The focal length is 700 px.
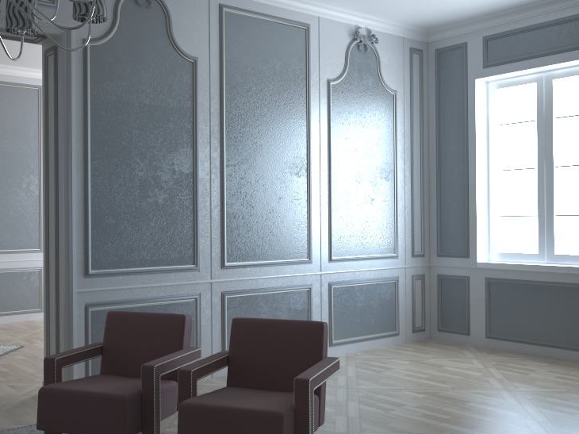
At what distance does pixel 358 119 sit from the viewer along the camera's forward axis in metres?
5.77

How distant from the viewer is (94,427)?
2.91 metres

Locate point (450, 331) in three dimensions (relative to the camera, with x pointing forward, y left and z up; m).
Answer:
(6.16, -1.41, -0.99)

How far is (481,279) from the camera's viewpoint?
594cm

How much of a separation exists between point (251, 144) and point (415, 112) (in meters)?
1.86

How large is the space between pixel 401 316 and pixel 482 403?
78.4 inches

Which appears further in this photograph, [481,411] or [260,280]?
[260,280]

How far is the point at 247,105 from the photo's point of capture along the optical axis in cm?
503

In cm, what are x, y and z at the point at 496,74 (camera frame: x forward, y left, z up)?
(582, -170, 117)

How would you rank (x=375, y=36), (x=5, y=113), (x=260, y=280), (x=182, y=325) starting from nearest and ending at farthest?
(x=182, y=325) < (x=260, y=280) < (x=375, y=36) < (x=5, y=113)

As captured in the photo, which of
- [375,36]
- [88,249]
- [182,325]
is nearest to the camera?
[182,325]

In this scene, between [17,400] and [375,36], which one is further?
[375,36]

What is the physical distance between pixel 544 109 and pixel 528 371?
211cm

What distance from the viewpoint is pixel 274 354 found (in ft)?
10.3

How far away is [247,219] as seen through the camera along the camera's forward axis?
198 inches

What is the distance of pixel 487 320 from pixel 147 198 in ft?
10.0

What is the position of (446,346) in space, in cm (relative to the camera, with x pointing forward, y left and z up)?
(597, -132, -109)

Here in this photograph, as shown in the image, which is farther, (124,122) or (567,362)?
(567,362)

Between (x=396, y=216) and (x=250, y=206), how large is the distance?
5.15 feet

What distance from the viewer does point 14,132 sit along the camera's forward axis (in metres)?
7.54

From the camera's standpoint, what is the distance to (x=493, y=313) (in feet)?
19.2

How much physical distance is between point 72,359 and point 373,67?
3679 mm

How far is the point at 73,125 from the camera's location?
164 inches
